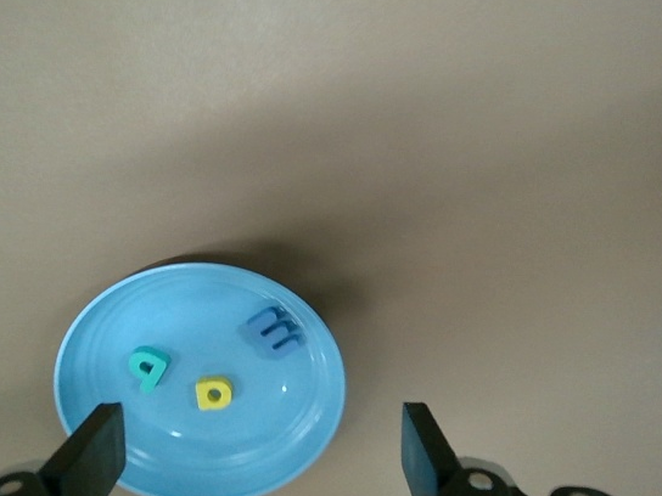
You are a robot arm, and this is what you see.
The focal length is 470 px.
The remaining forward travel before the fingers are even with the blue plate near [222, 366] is 0.174 metres.
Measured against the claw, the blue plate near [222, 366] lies left.
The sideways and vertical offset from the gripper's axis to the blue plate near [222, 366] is 0.043 metres to the left and 0.049 metres down.
